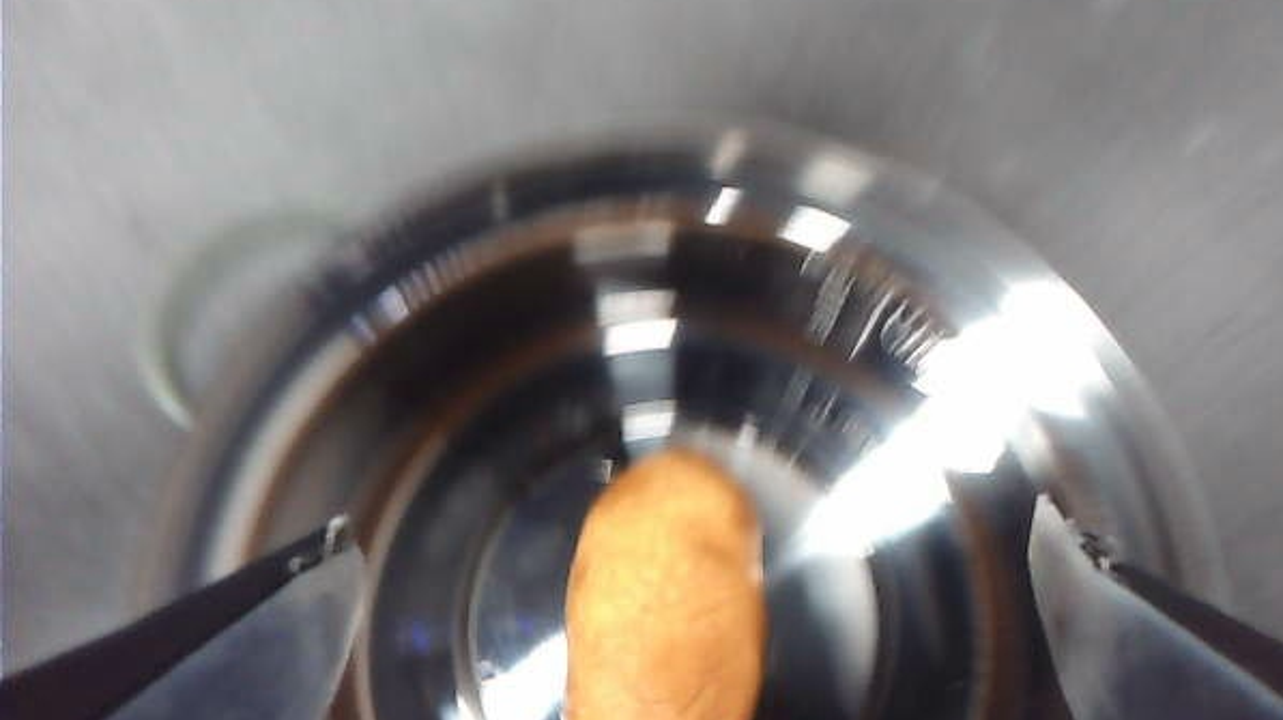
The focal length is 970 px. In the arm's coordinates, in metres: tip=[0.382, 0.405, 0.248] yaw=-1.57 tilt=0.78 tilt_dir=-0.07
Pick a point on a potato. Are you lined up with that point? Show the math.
Potato: pixel (665, 652)
Going straight down, the gripper lands at: (670, 645)
Error right in the image ≈ -0.001 m
Error up in the image ≈ -0.002 m
Image right, in the arm's axes = (cos(yaw), sin(yaw)) = (cos(-1.57), sin(-1.57)) = (0.001, -1.000)
Image up, in the arm's axes = (-sin(yaw), cos(yaw)) = (1.000, 0.001)
Move = error right × image right + error up × image up = -0.001 × (0.001, -1.000) + (-0.002) × (1.000, 0.001) = (-0.002, 0.001) m
Target = tip + move = (0.382, 0.405) + (-0.002, 0.001) = (0.380, 0.406) m
Length of the move = √((-0.002)² + 0.001²) = 0.002 m
Lined up (within 0.02 m)? 0.002 < 0.02, so yes
